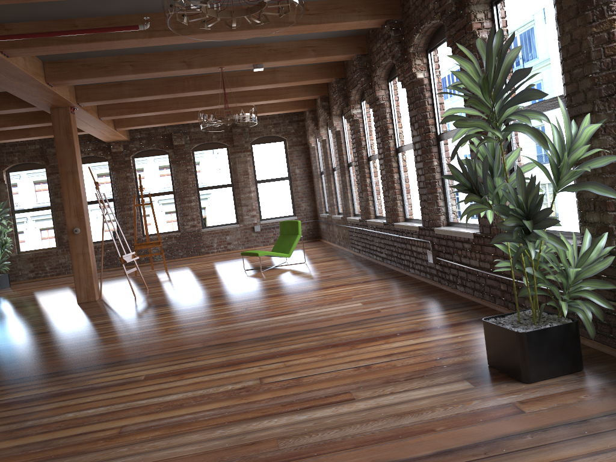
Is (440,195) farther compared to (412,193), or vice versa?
(412,193)

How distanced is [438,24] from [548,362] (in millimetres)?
3683

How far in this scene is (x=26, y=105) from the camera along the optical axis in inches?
324

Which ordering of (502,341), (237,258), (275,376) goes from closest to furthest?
(502,341) < (275,376) < (237,258)

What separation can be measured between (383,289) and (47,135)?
819 cm

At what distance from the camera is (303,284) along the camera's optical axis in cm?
746

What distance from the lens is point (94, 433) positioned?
10.6 ft

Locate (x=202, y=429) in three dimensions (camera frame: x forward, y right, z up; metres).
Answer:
(3.08, -0.61, -1.29)

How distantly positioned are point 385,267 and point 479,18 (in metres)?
4.27

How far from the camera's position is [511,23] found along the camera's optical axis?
14.4ft

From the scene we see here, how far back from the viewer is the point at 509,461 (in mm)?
2332

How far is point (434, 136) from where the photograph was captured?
239 inches

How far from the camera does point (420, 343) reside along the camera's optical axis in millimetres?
4155

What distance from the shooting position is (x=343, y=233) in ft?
36.1

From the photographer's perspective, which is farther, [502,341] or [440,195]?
[440,195]

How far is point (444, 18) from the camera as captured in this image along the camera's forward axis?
16.0 ft

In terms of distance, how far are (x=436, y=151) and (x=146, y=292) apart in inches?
205

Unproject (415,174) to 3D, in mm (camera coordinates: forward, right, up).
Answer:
(6929, 1404, 411)

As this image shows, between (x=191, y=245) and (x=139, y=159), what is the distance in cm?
251

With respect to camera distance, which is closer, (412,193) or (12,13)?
(12,13)

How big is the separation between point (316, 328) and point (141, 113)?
651cm

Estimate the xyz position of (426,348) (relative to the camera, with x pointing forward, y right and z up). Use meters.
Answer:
(4.00, 0.89, -1.07)

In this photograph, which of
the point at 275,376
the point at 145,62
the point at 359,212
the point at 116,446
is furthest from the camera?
the point at 359,212
